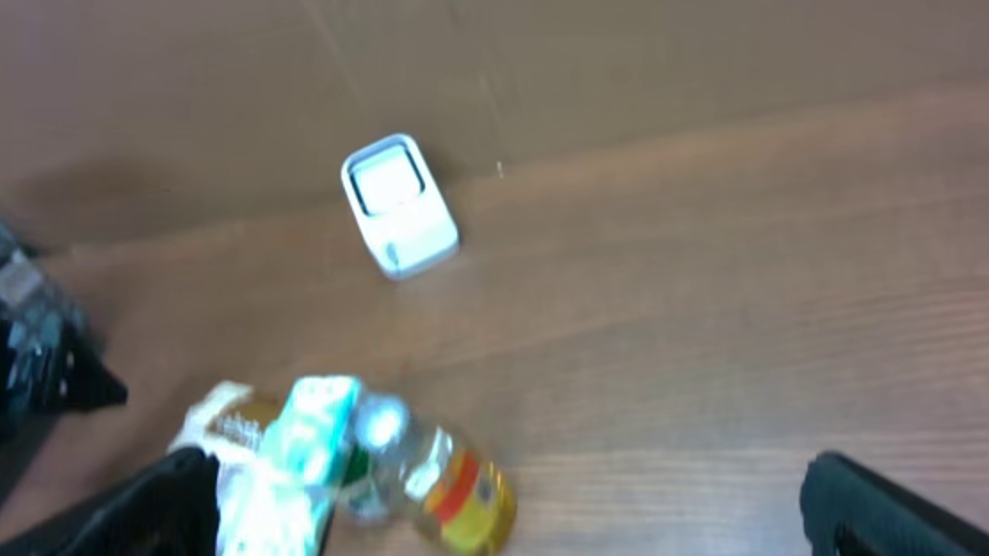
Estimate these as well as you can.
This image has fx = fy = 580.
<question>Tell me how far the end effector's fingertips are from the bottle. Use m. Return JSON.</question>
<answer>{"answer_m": 0.249}</answer>
